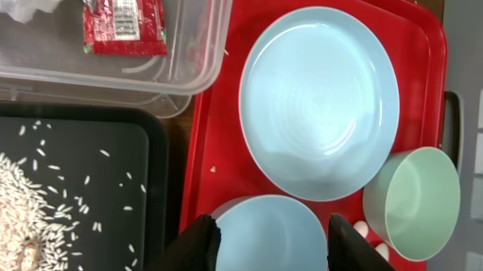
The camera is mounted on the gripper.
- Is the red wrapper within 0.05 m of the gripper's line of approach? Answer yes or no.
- No
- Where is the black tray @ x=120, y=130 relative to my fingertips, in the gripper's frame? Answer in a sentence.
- Shift 0.116 m to the left, 0.036 m down and 0.135 m forward.
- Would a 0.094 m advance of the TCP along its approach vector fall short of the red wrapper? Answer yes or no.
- Yes
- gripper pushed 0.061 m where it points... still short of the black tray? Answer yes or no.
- Yes
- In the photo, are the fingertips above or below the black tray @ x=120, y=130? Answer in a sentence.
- The fingertips appear below the black tray @ x=120, y=130 in the photo.
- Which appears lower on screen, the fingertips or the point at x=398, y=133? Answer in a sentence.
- The fingertips are lower in the photo.
